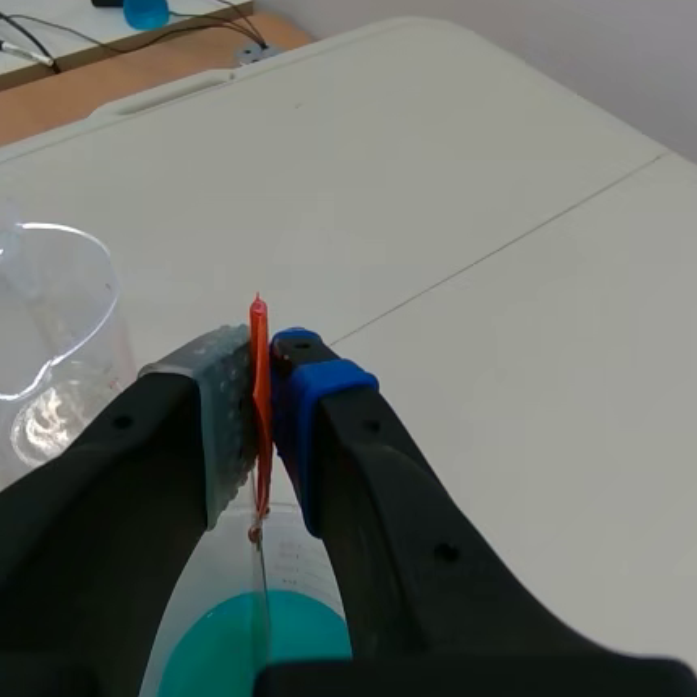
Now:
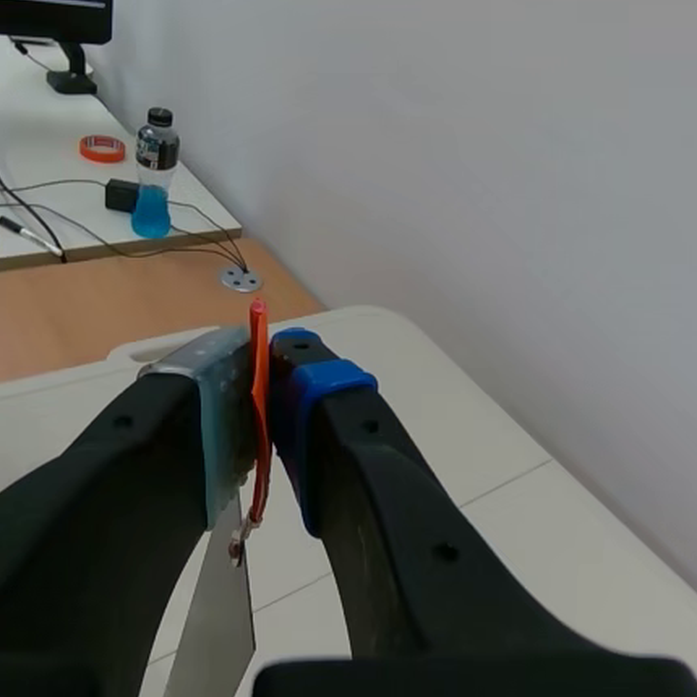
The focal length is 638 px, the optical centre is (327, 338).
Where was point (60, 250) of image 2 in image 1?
[50, 59]
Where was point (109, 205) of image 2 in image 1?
[96, 2]
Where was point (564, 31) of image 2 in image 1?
out of view
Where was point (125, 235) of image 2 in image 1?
[121, 32]
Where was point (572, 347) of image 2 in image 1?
[684, 14]
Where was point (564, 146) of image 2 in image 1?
out of view
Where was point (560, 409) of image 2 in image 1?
[670, 108]
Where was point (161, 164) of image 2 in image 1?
out of view
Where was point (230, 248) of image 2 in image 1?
[244, 24]
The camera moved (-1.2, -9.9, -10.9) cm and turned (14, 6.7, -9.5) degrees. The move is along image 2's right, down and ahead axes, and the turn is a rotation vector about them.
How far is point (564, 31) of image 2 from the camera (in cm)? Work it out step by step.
In image 1: out of view, so can't triangulate
Depth by eye ≈ 65.0 cm
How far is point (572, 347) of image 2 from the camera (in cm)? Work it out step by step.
In image 1: (684, 14)
Lens distortion: too large to triangulate
Depth by eye ≈ 72.6 cm
